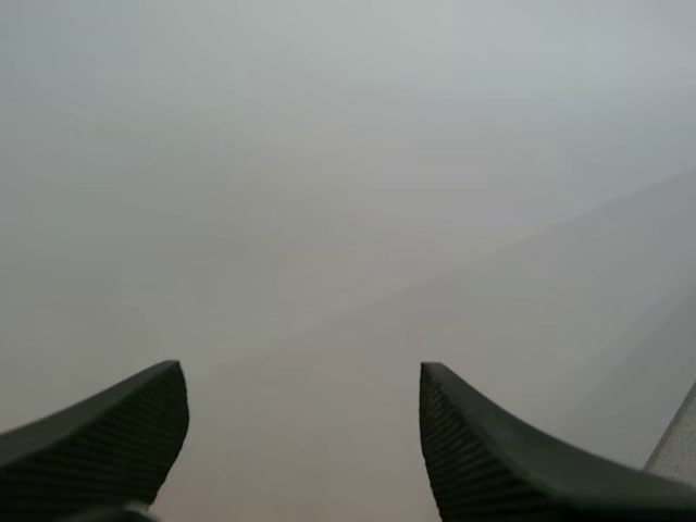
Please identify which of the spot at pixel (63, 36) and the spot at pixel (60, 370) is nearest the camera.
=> the spot at pixel (63, 36)
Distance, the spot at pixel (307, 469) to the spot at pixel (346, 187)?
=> about 0.337 m
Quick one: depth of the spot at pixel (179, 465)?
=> about 0.494 m
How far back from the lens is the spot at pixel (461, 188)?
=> about 0.367 m
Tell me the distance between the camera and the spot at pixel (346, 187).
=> about 0.363 m
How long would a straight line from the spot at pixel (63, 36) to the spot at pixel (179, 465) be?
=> about 0.448 m
